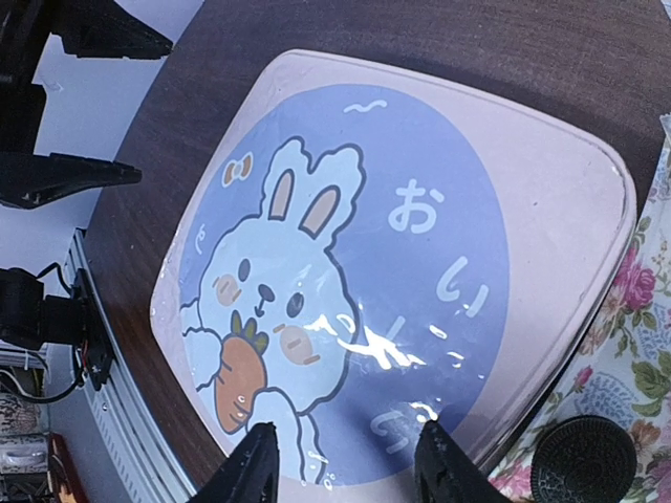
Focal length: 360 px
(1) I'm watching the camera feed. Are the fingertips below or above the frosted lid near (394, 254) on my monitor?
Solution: below
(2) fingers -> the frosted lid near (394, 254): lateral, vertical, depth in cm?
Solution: 1.4 cm right / 4.3 cm up / 3.3 cm forward
